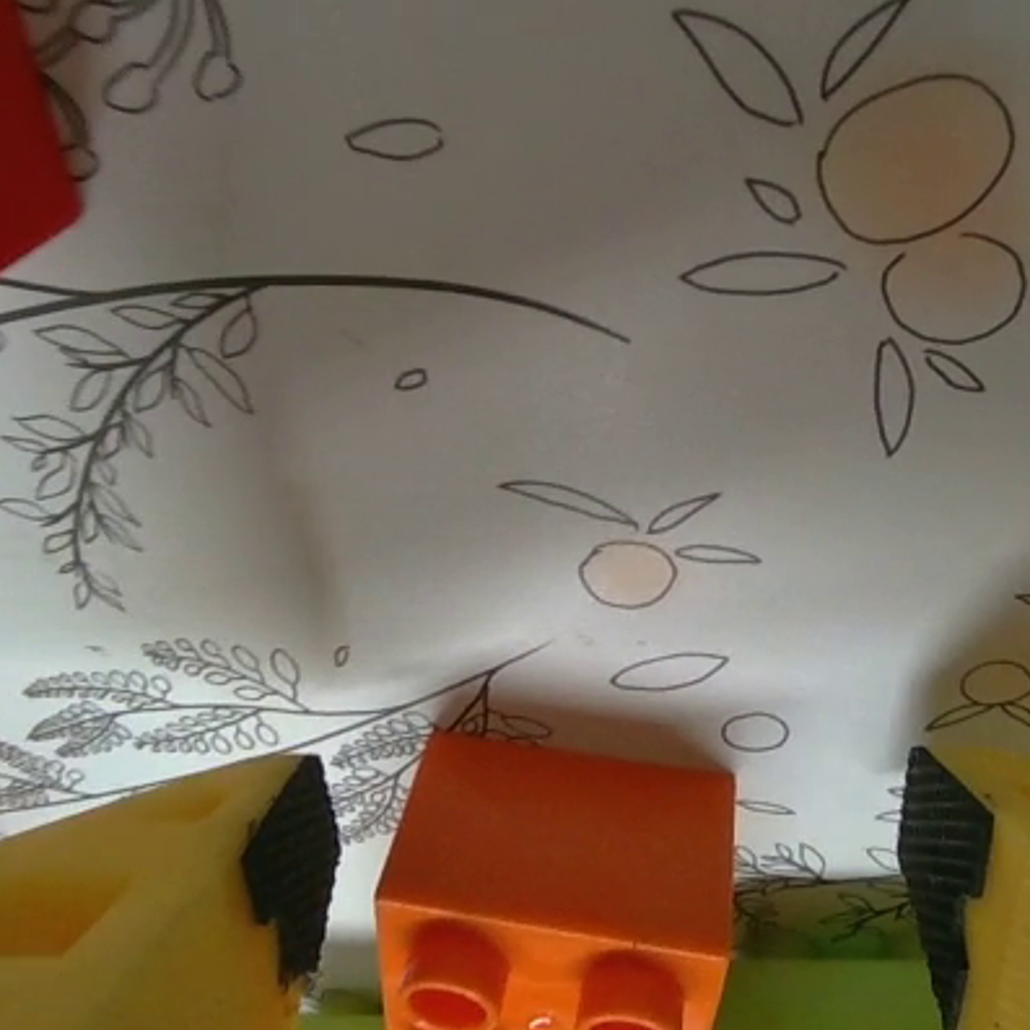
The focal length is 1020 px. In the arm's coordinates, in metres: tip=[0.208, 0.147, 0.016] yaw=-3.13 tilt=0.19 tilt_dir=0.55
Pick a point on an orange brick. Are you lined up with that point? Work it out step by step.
Orange brick: at (556, 883)
Spot straight below the gripper: (622, 781)
Error right in the image ≈ -0.005 m
Error up in the image ≈ -0.004 m
Image right, in the arm's axes = (cos(yaw), sin(yaw)) = (cos(-3.13), sin(-3.13)) = (-1.000, -0.012)
Image up, in the arm's axes = (-sin(yaw), cos(yaw)) = (0.012, -1.000)
Move = error right × image right + error up × image up = -0.005 × (-1.000, -0.012) + (-0.004) × (0.012, -1.000) = (0.005, 0.004) m
New position = tip + move = (0.208, 0.147) + (0.005, 0.004) = (0.213, 0.151) m
Length of the move = √(0.005² + 0.004²) = 0.006 m
Lined up (within 0.02 m)? 0.006 < 0.02, so yes
